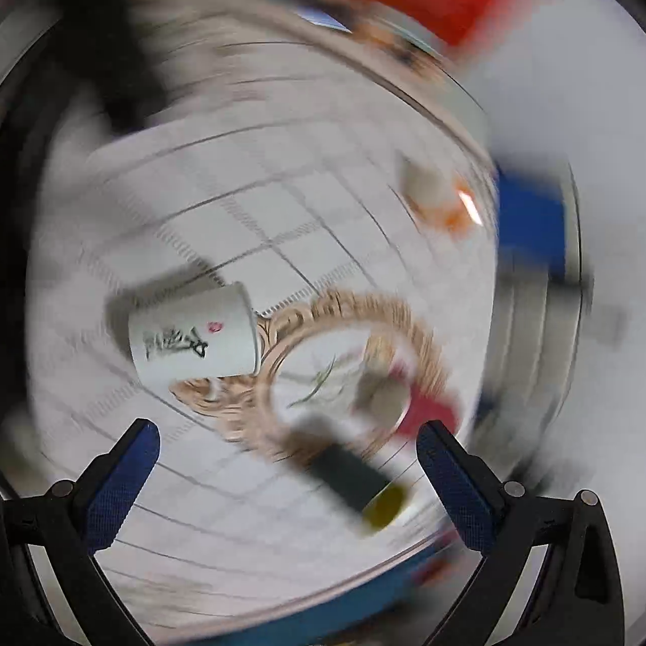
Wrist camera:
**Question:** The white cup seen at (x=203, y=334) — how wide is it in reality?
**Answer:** 2.3 inches.

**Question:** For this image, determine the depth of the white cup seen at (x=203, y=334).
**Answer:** 7.9 inches.

